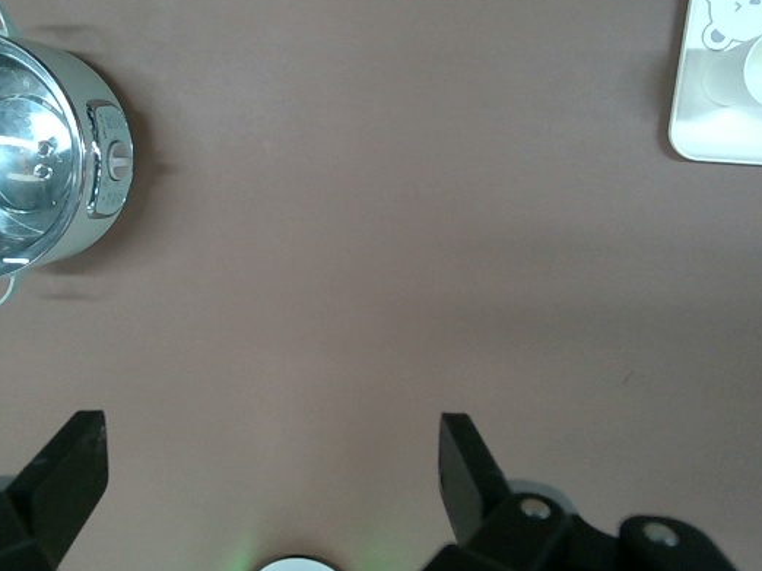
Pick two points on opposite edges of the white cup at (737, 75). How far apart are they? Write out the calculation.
True span: about 5.8 cm
Opposite edges: (737, 47), (737, 105)
Span in the image = 105 - 47 = 58 px
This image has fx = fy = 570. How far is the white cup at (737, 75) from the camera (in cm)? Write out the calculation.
Depth = focal length * true span / span in the image = 570 * 5.8 / 58 = 57.0 cm
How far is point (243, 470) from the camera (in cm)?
70.9
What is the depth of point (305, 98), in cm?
64.0
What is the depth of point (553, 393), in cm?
66.3
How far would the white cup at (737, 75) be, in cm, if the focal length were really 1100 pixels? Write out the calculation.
Depth = focal length * true span / span in the image = 1100 * 5.8 / 58 = 110.0 cm
